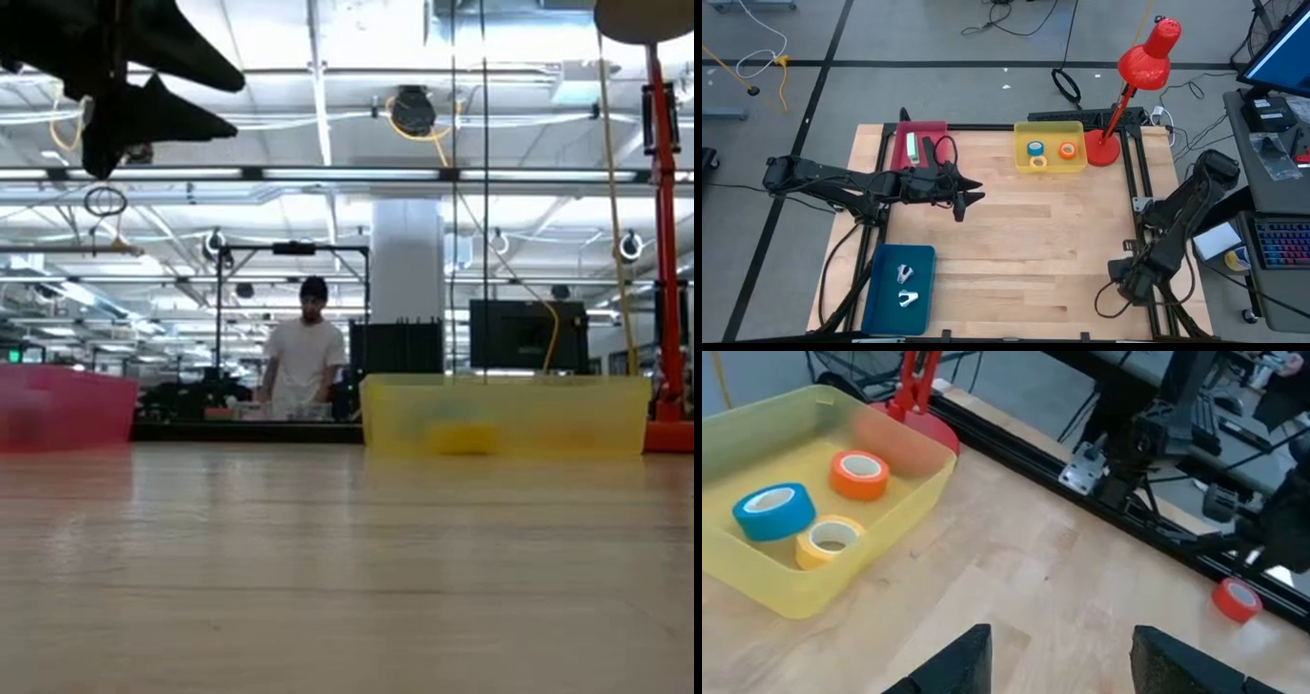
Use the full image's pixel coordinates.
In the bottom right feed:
how wide the red tape roll @ (x=1236, y=598) is? No need to be exact.
=> 0.06 m
depth from camera for the red tape roll @ (x=1236, y=598)
No need to be exact.
=> 0.57 m
